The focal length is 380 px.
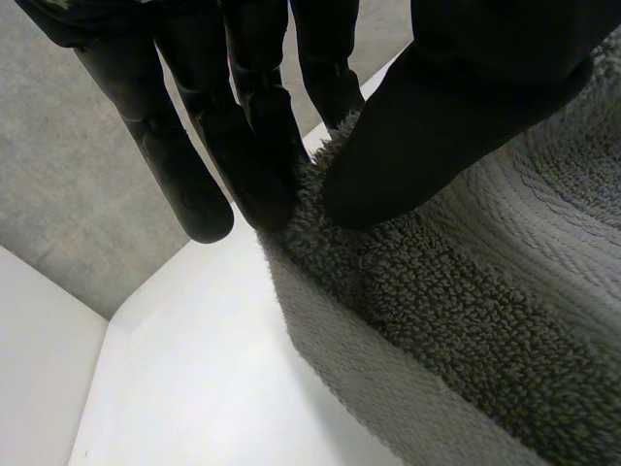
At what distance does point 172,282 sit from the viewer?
0.554 m

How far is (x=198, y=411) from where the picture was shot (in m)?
0.300

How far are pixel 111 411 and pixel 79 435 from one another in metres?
0.046

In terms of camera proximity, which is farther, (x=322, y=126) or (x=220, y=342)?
(x=322, y=126)

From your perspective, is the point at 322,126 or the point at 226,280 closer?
the point at 226,280

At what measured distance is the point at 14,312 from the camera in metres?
0.469

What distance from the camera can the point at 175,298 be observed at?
0.503 metres

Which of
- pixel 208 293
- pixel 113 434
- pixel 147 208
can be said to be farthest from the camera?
pixel 147 208

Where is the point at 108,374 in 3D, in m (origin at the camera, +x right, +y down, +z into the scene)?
(-0.247, 0.168, 0.459)

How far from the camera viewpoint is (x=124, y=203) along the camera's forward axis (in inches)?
23.43

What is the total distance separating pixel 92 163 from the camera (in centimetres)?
56.5

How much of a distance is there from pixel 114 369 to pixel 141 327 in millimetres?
61

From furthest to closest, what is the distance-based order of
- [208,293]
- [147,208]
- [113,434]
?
[147,208]
[208,293]
[113,434]

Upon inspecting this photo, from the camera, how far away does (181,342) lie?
40.2 centimetres

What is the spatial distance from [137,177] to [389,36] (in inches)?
19.15

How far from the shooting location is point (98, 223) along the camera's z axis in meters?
0.591

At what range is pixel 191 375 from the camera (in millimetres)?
344

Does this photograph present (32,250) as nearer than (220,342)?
No

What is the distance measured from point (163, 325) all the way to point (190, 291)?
5.2 cm

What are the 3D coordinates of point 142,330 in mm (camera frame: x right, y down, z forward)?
(-220, 123, 494)

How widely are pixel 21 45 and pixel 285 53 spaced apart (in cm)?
36.1

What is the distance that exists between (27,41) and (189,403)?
515 millimetres

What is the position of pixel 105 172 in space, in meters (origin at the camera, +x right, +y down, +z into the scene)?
(-0.312, -0.097, 0.574)
